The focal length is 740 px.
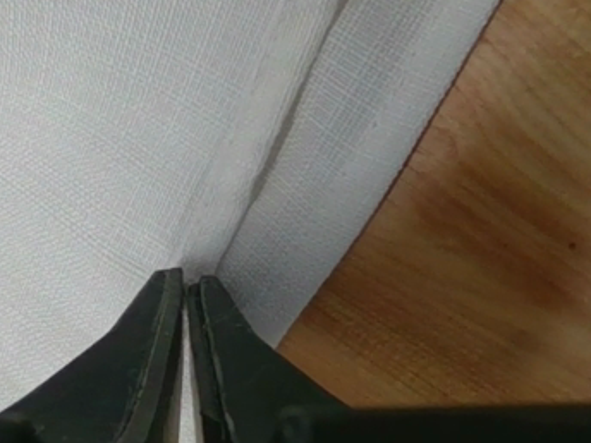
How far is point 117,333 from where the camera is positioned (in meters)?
0.104

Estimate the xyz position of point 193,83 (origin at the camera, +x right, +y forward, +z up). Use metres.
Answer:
(-0.020, 0.141, 0.027)

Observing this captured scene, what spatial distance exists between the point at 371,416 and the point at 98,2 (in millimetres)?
127

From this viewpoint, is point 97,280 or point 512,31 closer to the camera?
point 512,31

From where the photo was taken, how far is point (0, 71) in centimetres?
15.5

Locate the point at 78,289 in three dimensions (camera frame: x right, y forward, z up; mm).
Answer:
(-49, 162, -15)

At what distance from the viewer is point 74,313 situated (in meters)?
0.164

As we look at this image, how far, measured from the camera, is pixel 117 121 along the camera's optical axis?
149 mm

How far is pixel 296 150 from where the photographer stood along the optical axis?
0.450 ft

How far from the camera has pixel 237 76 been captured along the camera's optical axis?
0.138 m

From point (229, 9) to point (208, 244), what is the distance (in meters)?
0.046

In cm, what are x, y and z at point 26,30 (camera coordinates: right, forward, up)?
(-5.7, 15.0, 4.1)

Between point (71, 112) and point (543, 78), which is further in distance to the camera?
point (71, 112)

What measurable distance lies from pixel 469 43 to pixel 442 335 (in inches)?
2.00

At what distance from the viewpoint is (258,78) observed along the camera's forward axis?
13.6 cm

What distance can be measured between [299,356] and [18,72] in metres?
0.085

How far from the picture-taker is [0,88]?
6.15 inches

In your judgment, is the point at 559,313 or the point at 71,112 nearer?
the point at 559,313

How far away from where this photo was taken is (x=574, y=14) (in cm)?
11.8

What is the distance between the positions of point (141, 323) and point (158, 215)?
45 mm

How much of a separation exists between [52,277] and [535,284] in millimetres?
101
